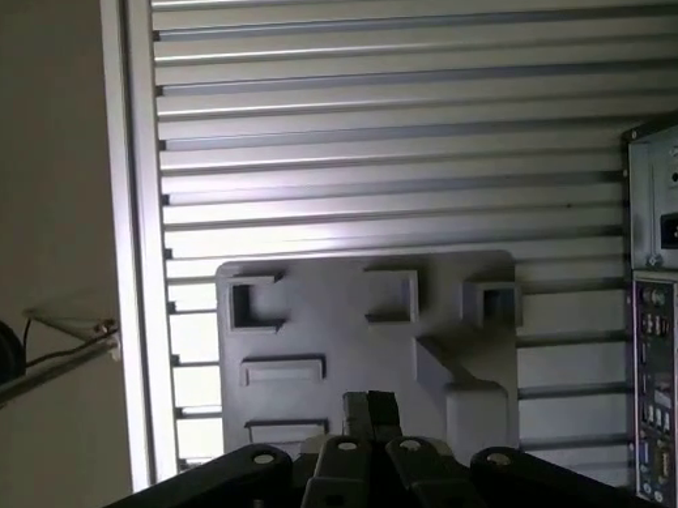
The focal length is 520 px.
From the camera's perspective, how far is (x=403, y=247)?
380 mm

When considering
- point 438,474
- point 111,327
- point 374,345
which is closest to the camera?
point 438,474

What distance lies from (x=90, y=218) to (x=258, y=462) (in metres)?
1.18

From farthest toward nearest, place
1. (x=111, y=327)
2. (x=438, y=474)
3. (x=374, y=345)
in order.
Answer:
(x=111, y=327) > (x=374, y=345) > (x=438, y=474)

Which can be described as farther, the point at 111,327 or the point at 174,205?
the point at 111,327

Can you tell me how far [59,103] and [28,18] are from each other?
0.20 metres

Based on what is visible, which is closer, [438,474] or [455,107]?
[438,474]

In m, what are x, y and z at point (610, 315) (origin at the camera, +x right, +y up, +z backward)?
(0.201, -0.046, -0.383)

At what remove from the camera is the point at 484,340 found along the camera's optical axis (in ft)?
1.24

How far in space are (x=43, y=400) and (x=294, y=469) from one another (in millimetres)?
1247

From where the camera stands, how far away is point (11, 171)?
45.09 inches

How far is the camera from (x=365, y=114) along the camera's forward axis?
0.38m

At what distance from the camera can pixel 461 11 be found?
37.7cm

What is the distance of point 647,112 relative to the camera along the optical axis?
38.1 cm

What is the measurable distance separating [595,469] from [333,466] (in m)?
0.36

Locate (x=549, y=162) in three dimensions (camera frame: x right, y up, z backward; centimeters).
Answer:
(15.3, 6.7, -38.1)

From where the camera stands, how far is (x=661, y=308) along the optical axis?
1.129 ft

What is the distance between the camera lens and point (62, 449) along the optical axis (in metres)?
1.14

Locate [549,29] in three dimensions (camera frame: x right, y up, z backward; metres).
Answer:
(0.152, 0.162, -0.379)

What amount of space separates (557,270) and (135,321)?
0.31 meters

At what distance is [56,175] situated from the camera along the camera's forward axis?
3.755ft

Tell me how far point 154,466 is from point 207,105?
272 millimetres
